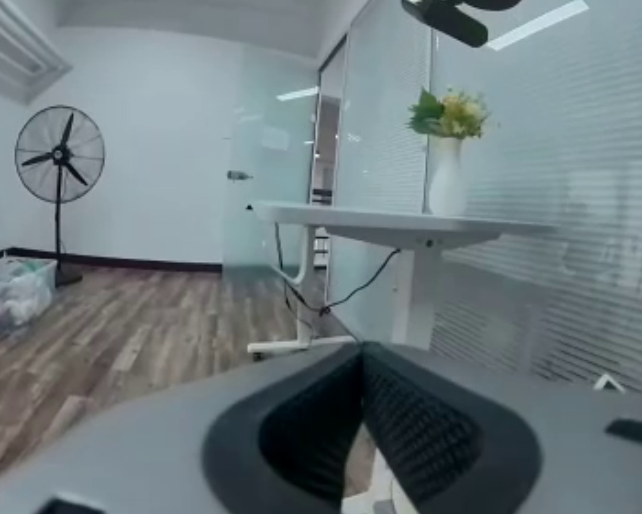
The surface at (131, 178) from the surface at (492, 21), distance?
2974 mm
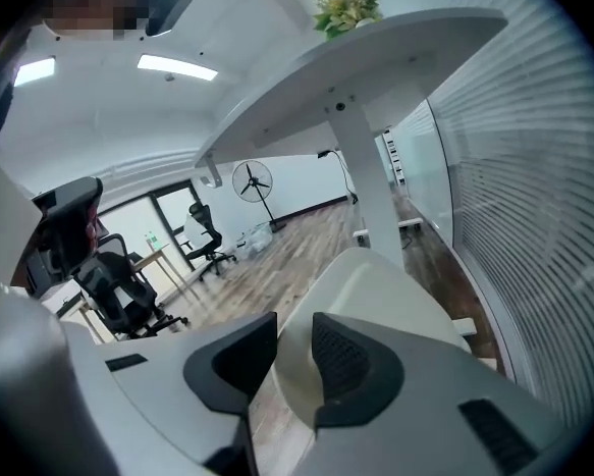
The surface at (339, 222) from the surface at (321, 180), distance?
1236 mm
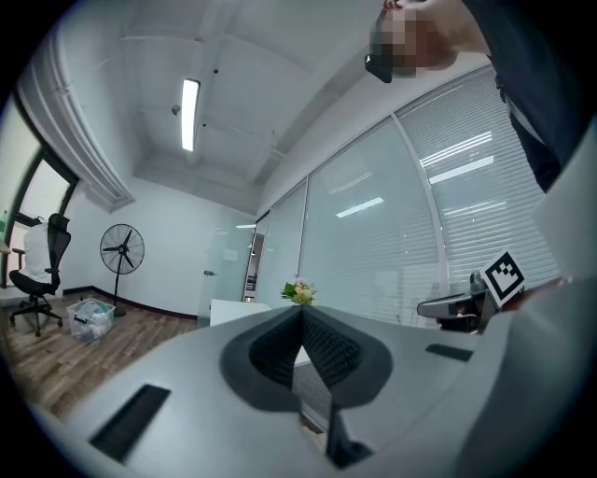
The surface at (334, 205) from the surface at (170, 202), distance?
3053 mm
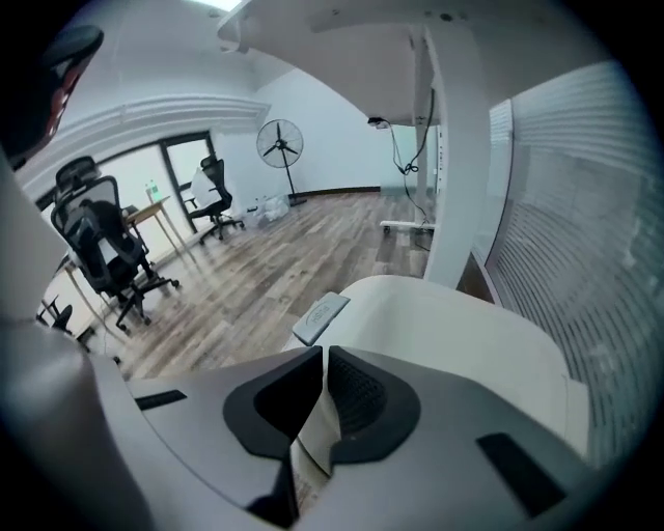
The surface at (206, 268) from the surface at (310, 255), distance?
931 mm
